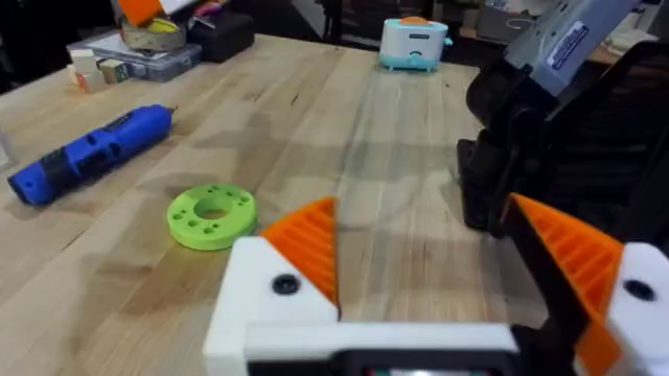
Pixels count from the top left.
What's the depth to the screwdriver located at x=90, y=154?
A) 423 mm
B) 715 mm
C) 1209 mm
A)
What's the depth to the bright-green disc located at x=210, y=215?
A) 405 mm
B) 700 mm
A)
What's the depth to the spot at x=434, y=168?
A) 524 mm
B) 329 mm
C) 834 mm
A)
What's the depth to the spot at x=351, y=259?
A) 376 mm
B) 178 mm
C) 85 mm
A)
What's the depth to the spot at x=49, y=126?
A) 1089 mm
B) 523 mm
B)
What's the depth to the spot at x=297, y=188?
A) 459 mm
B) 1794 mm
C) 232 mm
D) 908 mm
A)
